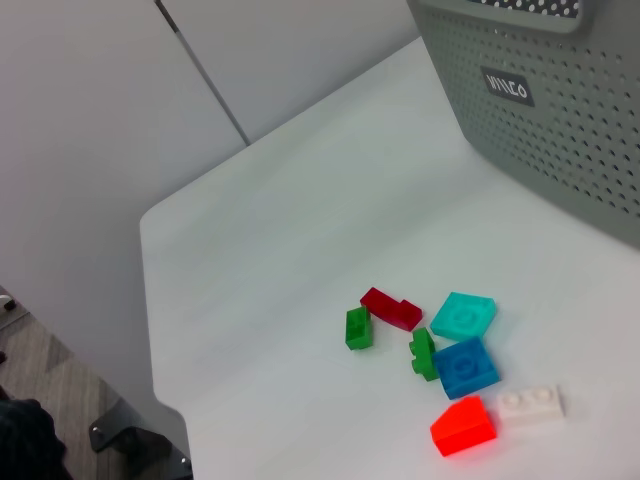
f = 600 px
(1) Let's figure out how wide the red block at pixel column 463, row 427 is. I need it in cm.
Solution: Best guess: 3.2 centimeters.
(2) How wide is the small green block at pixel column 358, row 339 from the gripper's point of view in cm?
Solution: About 1.8 centimeters.
